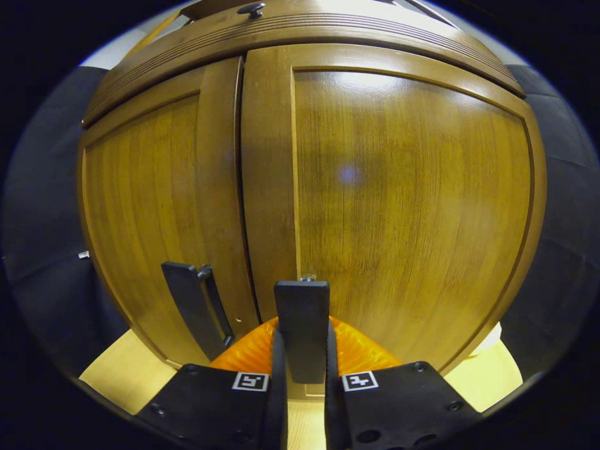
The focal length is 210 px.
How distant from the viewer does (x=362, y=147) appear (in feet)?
0.35

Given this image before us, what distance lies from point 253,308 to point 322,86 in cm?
17.6

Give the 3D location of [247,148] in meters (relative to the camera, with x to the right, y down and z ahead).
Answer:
(-0.029, -0.049, 0.105)

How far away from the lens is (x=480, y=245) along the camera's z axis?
0.358 feet

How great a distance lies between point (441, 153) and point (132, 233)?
256 millimetres

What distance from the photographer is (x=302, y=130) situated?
106 millimetres

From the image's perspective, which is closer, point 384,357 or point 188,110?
point 384,357

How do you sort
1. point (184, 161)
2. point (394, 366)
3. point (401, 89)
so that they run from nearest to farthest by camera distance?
point (394, 366), point (401, 89), point (184, 161)

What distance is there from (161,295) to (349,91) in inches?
9.95

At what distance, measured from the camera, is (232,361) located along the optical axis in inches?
2.91

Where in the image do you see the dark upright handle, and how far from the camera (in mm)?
(302,326), 99 mm

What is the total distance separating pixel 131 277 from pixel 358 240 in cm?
23.9

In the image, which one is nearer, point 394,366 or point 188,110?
point 394,366

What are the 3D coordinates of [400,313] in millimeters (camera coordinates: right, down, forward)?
(81, 81, 138)

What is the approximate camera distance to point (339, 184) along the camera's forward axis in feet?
0.38

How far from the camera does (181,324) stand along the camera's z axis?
17.6cm

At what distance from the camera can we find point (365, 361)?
2.88 inches

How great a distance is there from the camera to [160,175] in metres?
0.12
